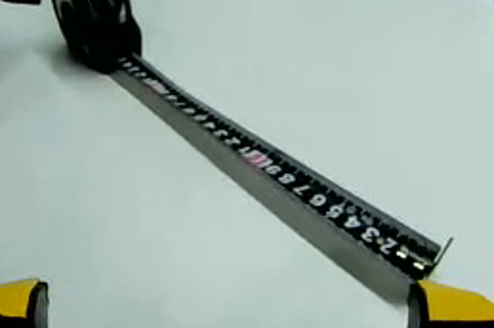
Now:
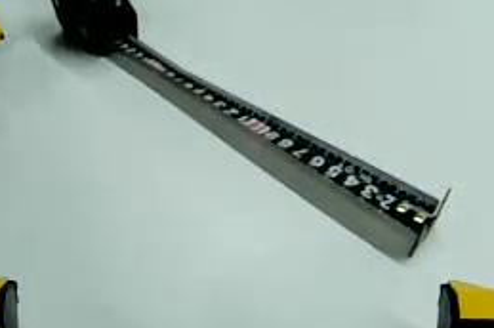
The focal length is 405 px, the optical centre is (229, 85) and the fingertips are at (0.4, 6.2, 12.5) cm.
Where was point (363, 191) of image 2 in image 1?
[364, 234]
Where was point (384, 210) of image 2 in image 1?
[384, 255]
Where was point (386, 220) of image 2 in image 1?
[385, 266]
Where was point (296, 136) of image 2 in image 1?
[298, 171]
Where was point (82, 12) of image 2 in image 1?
[84, 28]
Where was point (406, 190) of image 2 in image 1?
[407, 234]
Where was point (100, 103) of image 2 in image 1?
[100, 123]
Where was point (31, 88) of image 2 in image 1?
[32, 103]
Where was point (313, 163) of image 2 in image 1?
[314, 201]
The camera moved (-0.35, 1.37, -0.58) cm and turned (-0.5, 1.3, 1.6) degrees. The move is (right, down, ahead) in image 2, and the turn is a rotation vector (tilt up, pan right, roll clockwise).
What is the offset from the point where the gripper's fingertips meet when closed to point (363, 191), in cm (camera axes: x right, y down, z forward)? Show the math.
Match in image 1: (364, 234)
Lens distortion: too large to triangulate
Depth ≈ 16.5 cm
Right of the camera ≈ 5.8 cm
Down from the camera ≈ 4.6 cm
From the fingertips = (right, down, depth) - fingertips = (5.8, 4.6, 16.5) - (0.4, 6.2, 12.5) = (5.4, -1.6, 4.0) cm
Between the fingers? no
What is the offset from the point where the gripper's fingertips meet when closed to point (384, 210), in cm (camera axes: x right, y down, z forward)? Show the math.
Match in image 1: (384, 255)
Lens distortion: too large to triangulate
Depth ≈ 15.3 cm
Right of the camera ≈ 6.4 cm
Down from the camera ≈ 5.2 cm
From the fingertips = (right, down, depth) - fingertips = (6.4, 5.2, 15.3) - (0.4, 6.2, 12.5) = (6.0, -1.0, 2.8) cm
Between the fingers? no
